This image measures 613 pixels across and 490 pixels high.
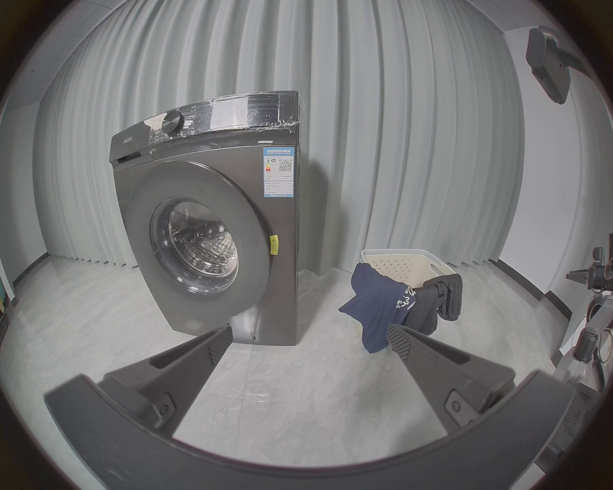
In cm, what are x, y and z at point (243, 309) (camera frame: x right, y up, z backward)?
(-18.8, -19.5, -46.1)

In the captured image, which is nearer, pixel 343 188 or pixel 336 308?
pixel 336 308

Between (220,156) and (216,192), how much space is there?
84mm

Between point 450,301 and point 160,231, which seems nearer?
point 160,231

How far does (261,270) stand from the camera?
400mm

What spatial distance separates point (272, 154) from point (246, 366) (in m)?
0.718

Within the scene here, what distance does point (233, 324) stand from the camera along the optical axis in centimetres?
55.2

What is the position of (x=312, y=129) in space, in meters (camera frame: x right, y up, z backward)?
(0.033, 0.619, -0.782)

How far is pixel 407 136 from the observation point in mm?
749

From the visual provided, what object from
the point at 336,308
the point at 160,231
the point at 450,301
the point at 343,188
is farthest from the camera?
the point at 343,188

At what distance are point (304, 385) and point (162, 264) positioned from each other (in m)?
0.643

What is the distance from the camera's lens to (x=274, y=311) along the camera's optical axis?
0.522 meters

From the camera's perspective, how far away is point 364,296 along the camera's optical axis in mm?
504

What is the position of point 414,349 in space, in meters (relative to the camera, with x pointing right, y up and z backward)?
(0.056, -0.055, -0.068)

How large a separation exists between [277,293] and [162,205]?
1.374ft

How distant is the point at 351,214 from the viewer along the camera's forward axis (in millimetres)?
982

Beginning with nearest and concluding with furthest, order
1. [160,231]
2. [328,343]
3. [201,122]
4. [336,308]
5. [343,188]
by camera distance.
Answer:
[201,122]
[160,231]
[328,343]
[336,308]
[343,188]

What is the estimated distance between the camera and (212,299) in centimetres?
48.1

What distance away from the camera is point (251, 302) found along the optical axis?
0.448 m

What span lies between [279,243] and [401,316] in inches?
18.10

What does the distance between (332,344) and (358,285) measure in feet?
0.987

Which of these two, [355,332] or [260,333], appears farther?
[355,332]

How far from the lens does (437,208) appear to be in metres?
0.949
